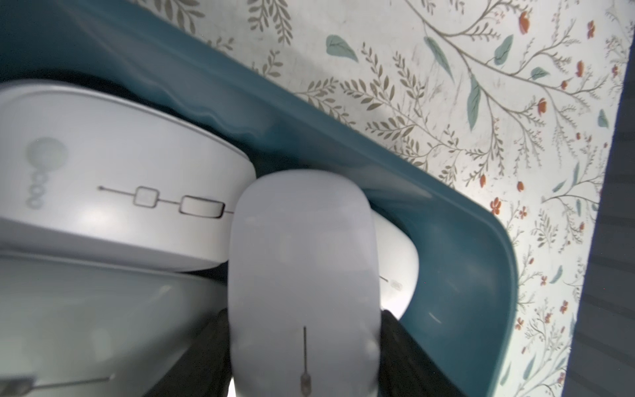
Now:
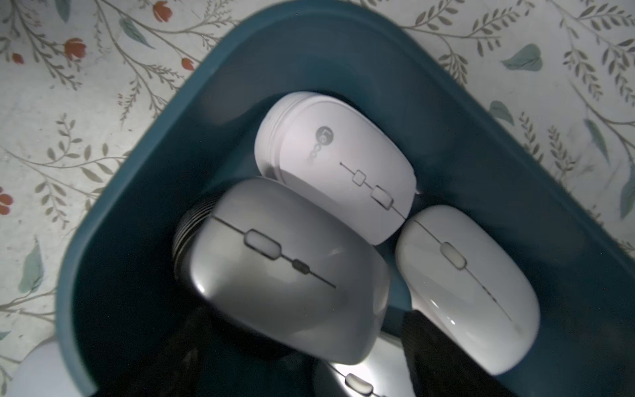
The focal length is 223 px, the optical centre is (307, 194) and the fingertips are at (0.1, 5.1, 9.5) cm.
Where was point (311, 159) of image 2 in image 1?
[36, 199]
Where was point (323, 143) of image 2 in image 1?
[50, 167]
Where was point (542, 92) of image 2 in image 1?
[378, 15]
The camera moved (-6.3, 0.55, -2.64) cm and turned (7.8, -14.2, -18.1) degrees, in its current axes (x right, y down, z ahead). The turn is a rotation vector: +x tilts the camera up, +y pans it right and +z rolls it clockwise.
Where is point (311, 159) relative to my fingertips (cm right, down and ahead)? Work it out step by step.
Match in image 1: (36, 199)
Lens distortion: small
Corrected for the turn = (36, 199) rotated by (-7.8, 14.2, 18.1) degrees = (149, 166)
Disparity in x = 149 − 311 = -162 px
Pixels from centre = 149 − 307 = -158 px
Depth = (focal length × move right − pixels from centre × move ahead) / disparity = (223 × (-6.3) − (-158) × (-2.64)) / (-162) = (-1404.9 − 417.12) / (-162) = -1822.02 / (-162) = 11.2 cm
Right of the camera ≈ 0.2 cm
Down from the camera ≈ -1.6 cm
Offset = (right, down, depth) − fingertips = (0.2, -1.6, 11.2) − (0.1, 5.1, 9.5) = (0.1, -6.7, 1.7) cm
Between the fingers? no
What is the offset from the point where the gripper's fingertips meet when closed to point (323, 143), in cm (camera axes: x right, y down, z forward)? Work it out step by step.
Match in image 1: (50, 167)
Lens distortion: small
Corrected for the turn = (50, 167) rotated by (-7.8, 14.2, 18.1) degrees = (166, 145)
Disparity in x = 166 − 323 = -157 px
Pixels from centre = 166 − 307 = -141 px
Depth = (focal length × move right − pixels from centre × move ahead) / disparity = (223 × (-6.3) − (-141) × (-2.64)) / (-157) = (-1404.9 − 372.24) / (-157) = -1777.14 / (-157) = 11.3 cm
Right of the camera ≈ 0.8 cm
Down from the camera ≈ -2.4 cm
Offset = (right, down, depth) − fingertips = (0.8, -2.4, 11.3) − (0.1, 5.1, 9.5) = (0.7, -7.5, 1.8) cm
Between the fingers? no
